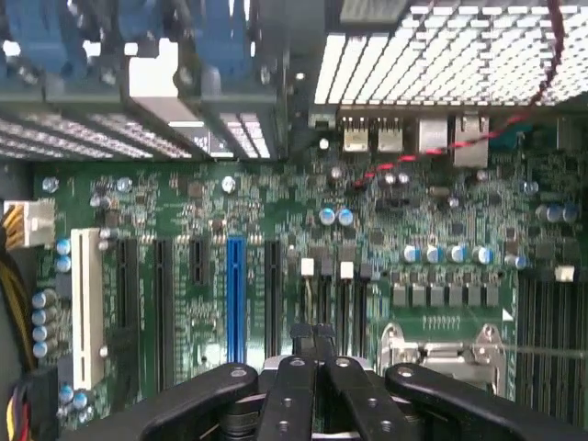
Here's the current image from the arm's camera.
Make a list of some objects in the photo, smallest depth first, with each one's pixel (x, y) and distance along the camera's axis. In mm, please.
1. black expansion slot: [122, 344]; 185 mm
2. white power connector: [39, 226]; 189 mm
3. white expansion slot: [87, 299]; 193 mm
4. silver capacitor: [106, 233]; 194 mm
5. black expansion slot: [199, 256]; 197 mm
6. silver capacitor: [103, 202]; 198 mm
7. silver capacitor: [548, 213]; 198 mm
8. blue expansion slot: [236, 246]; 198 mm
9. black expansion slot: [163, 287]; 198 mm
10. silver capacitor: [39, 317]; 199 mm
11. silver capacitor: [40, 333]; 199 mm
12. silver capacitor: [41, 349]; 199 mm
13. silver capacitor: [46, 298]; 200 mm
14. black memory slot: [273, 254]; 200 mm
15. black memory slot: [324, 283]; 203 mm
16. black memory slot: [343, 295]; 205 mm
17. black memory slot: [360, 289]; 205 mm
18. green circuit board: [196, 208]; 205 mm
19. black memory slot: [302, 288]; 206 mm

